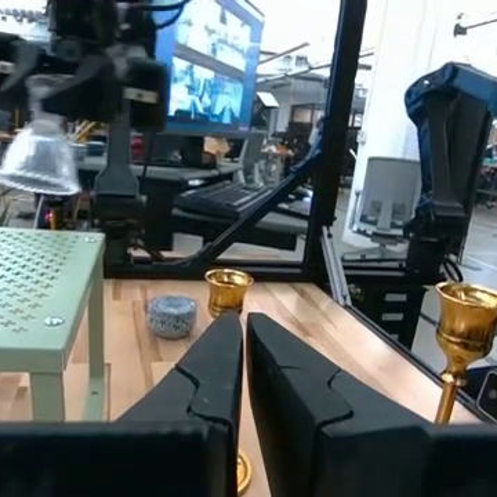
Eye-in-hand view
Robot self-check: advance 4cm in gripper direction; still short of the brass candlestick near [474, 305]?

Yes

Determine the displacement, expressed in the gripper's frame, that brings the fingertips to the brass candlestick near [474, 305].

It's 10.7cm to the right, 3.3cm down and 7.7cm forward.

